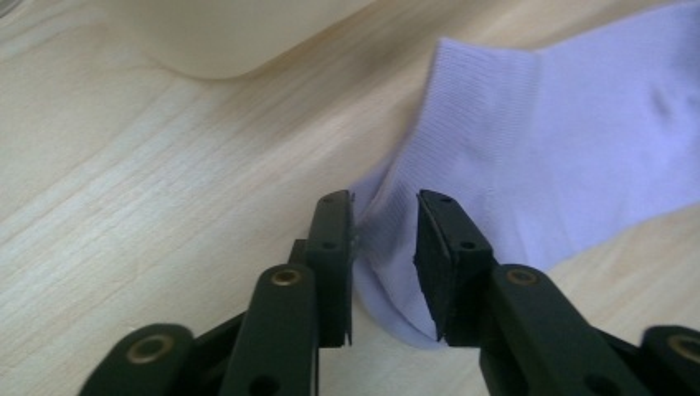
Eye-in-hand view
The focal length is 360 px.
Verify: the surface at x=677, y=55 has smaller depth from the camera than the surface at x=66, y=94.
no

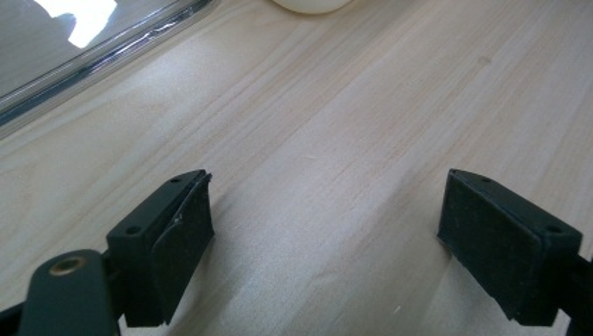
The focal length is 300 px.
Verify: the surface at x=462, y=319 has smaller depth from the camera than the surface at x=306, y=39.
yes

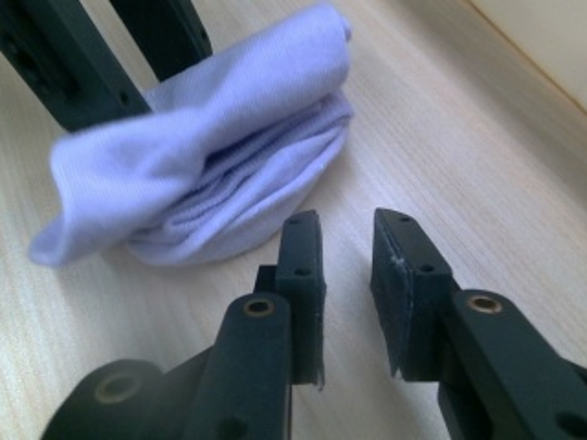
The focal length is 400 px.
Verify: the surface at x=61, y=360 has smaller depth from the camera than the surface at x=294, y=266.
no

